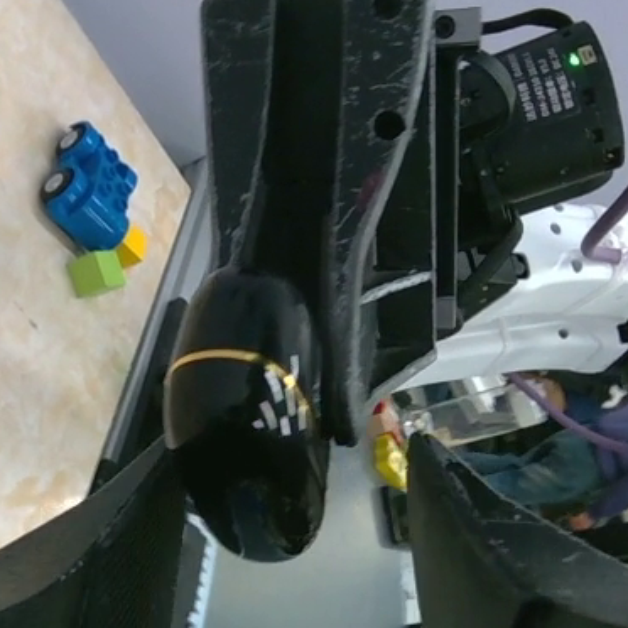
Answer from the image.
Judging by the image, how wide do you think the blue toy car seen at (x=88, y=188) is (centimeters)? My estimate is 6.7 centimeters.
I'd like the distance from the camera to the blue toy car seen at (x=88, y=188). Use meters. Depth: 0.491 meters.
